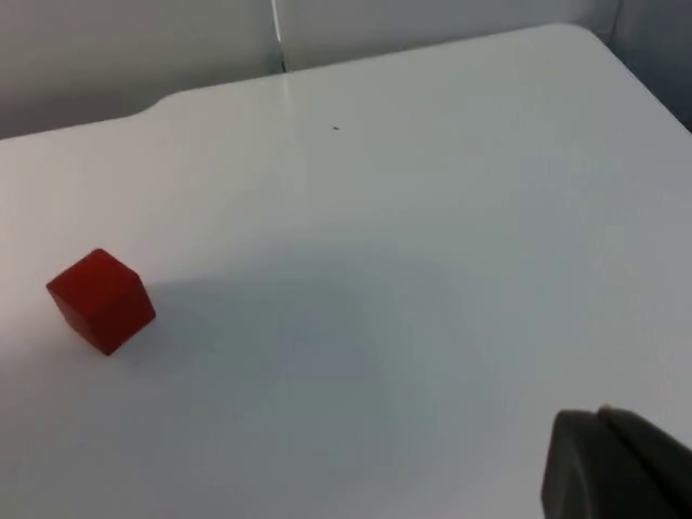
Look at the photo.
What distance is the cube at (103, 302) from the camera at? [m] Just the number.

0.471

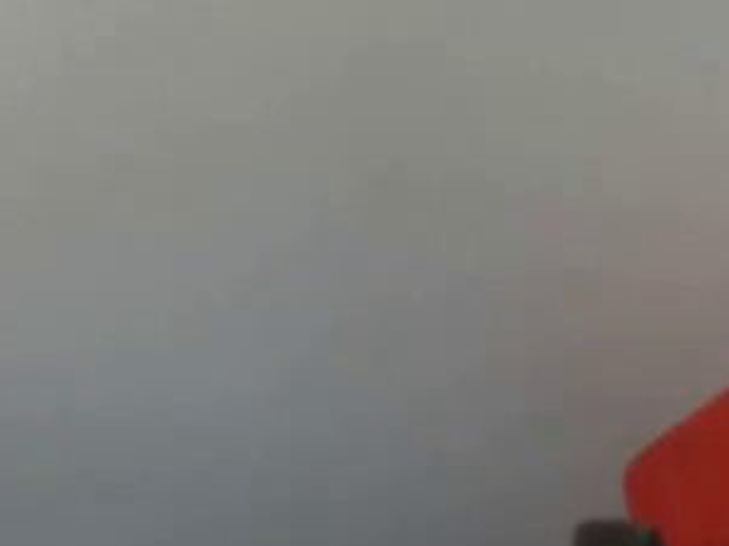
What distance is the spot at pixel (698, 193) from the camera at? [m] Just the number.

0.160

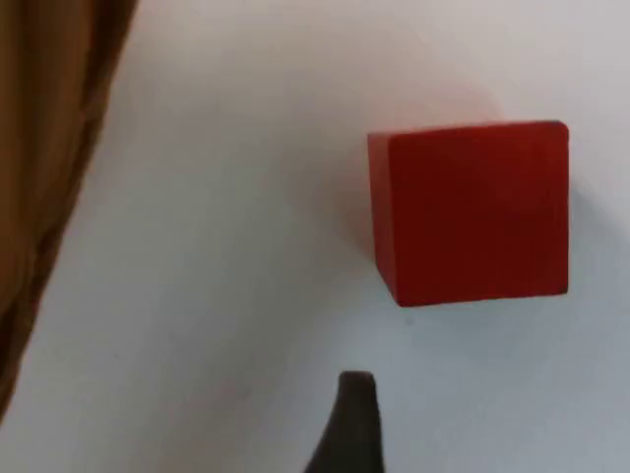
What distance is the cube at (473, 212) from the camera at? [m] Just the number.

0.161

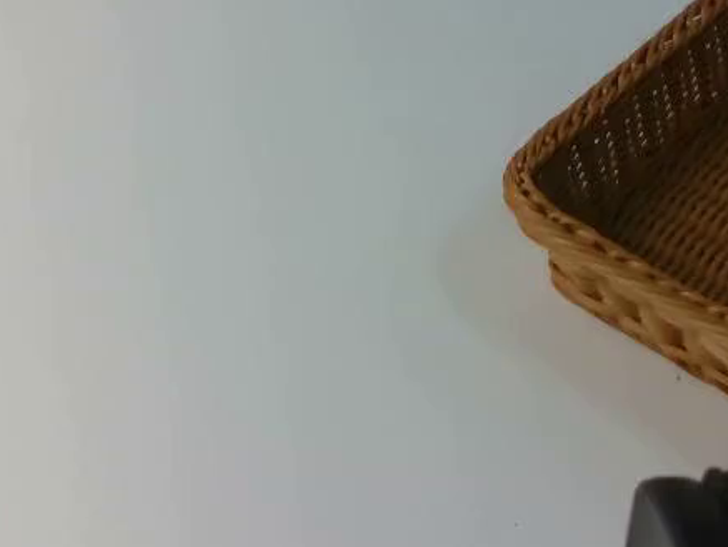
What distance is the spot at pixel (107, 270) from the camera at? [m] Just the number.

0.526

